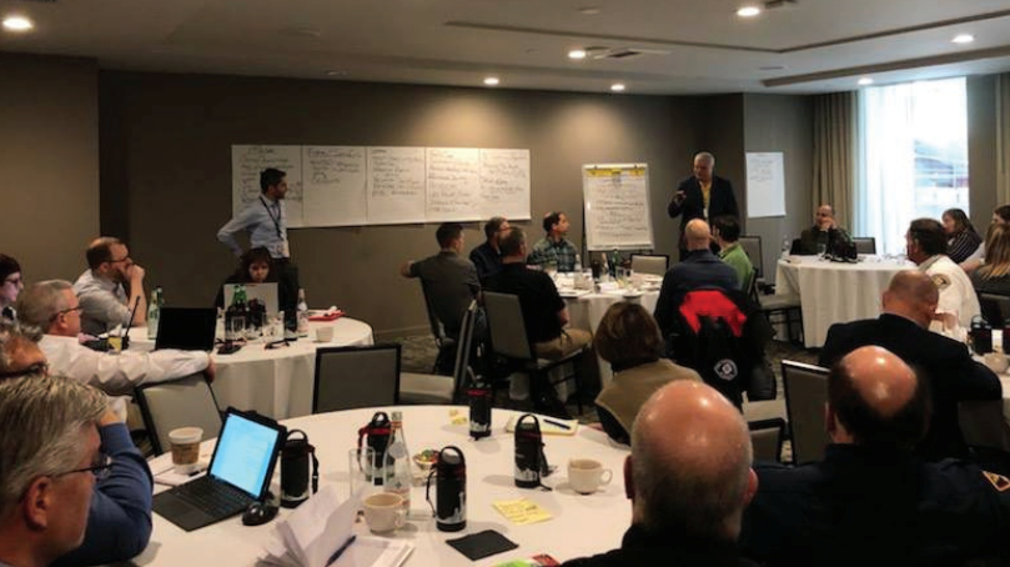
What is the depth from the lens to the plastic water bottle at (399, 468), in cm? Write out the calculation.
Opposite edges: (394, 411), (408, 513)
Actual size across the line of sight ~ 28.2 cm
Size in the image = sqrt((408 - 394)**2 + (513 - 411)**2) = 103 px
Focal length ~ 830 px
Distance from the camera = focal length * actual size / size in the image = 830 * 28.2 / 103 = 227.2 cm
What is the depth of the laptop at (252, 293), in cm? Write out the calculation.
Opposite edges: (224, 299), (278, 299)
Actual size across the line of sight ~ 30.7 cm
Size in the image = 278 - 224 = 54 px
Distance from the camera = focal length * actual size / size in the image = 830 * 30.7 / 54 = 471.9 cm
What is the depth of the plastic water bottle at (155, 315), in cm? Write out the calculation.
Opposite edges: (159, 286), (149, 339)
Actual size across the line of sight ~ 29.9 cm
Size in the image = sqrt((159 - 149)**2 + (339 - 286)**2) = 54 px
Distance from the camera = focal length * actual size / size in the image = 830 * 29.9 / 54 = 459.6 cm
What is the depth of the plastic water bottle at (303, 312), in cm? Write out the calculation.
Opposite edges: (302, 288), (303, 336)
Actual size across the line of sight ~ 27.5 cm
Size in the image = sqrt((303 - 302)**2 + (336 - 288)**2) = 48 px
Distance from the camera = focal length * actual size / size in the image = 830 * 27.5 / 48 = 475.5 cm
